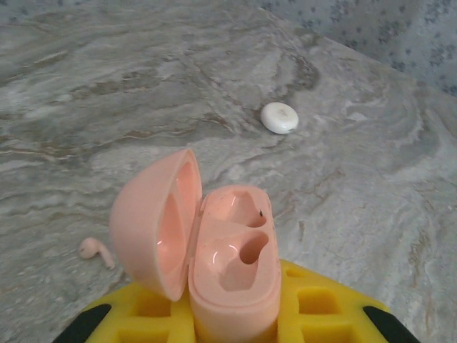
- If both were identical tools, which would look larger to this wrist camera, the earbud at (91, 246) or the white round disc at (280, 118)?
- The earbud
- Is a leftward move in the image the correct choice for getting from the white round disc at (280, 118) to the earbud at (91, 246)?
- Yes
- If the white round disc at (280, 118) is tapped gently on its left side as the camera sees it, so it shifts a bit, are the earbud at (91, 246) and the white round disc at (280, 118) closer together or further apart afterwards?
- Further apart
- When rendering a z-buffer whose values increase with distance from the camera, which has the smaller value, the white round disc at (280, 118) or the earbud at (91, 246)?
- The earbud
